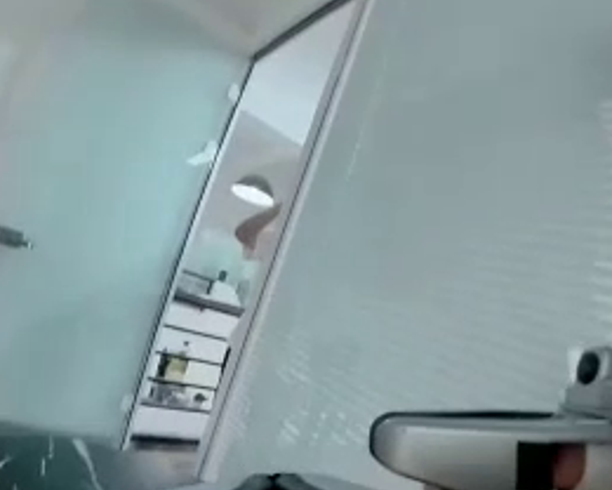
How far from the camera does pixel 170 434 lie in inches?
83.18

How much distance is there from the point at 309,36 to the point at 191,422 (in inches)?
98.15

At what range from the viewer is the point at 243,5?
6.592ft

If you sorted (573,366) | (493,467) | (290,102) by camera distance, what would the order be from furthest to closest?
1. (290,102)
2. (573,366)
3. (493,467)

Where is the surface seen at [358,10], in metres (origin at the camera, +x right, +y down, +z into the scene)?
(0.200, -0.860, 1.222)

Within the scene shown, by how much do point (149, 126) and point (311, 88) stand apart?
38.93 inches

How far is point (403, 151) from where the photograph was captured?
2.710 ft

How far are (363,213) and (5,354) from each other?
5.621 feet

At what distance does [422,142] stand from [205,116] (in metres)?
1.454

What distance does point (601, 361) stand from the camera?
0.484 feet

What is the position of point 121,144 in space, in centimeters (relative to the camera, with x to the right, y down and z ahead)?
(-89.9, -52.2, 163.1)

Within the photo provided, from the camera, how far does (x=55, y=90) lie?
1.423 metres

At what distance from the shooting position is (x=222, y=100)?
6.427 feet

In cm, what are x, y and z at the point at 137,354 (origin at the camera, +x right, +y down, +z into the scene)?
(-90.8, 57.3, 171.9)

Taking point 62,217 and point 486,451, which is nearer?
point 486,451

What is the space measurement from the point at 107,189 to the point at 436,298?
1594 mm

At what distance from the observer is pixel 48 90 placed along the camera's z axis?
1.404m

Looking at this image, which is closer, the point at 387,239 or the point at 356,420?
the point at 356,420

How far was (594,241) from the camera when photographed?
458 mm

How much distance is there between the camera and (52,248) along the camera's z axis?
1445 mm

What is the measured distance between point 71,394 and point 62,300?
50.5 centimetres

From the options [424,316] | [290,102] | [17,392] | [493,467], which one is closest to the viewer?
[493,467]
